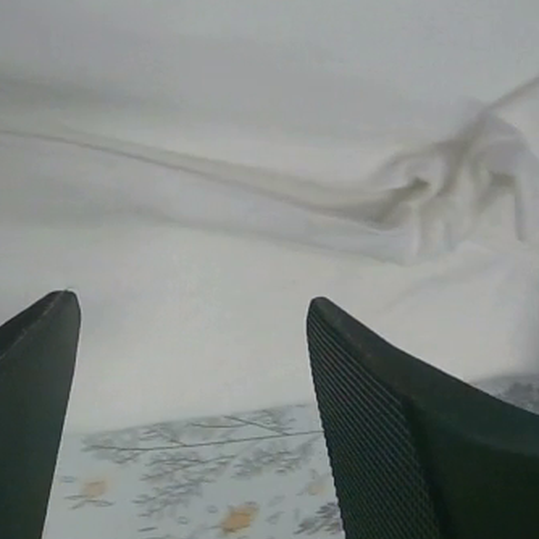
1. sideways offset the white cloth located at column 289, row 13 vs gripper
That's 36mm to the right.
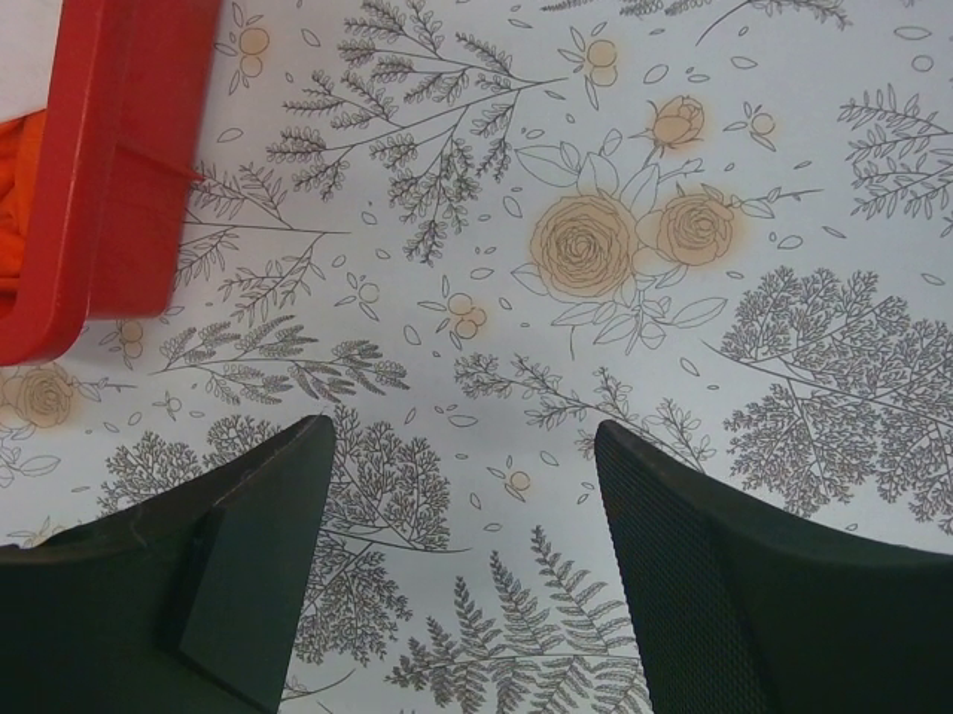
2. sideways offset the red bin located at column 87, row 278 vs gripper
That's 112mm to the left.
